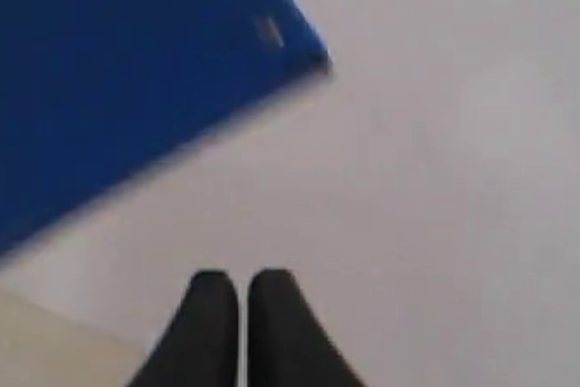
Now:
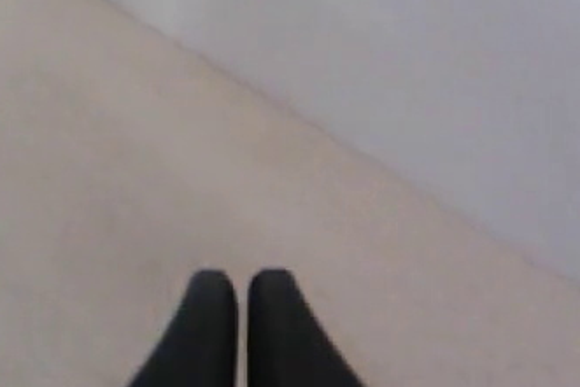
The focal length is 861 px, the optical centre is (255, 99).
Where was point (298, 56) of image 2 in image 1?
hidden
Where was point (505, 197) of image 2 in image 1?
out of view
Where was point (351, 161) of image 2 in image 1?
out of view
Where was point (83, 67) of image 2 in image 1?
out of view
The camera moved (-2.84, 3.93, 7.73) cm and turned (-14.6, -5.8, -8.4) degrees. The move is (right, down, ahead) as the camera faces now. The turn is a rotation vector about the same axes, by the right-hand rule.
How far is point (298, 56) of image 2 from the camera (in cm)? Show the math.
Match in image 1: hidden, so can't triangulate
Depth by eye ≈ 85.6 cm
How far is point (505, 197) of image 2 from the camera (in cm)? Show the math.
Match in image 1: out of view, so can't triangulate
Depth by eye ≈ 73.0 cm
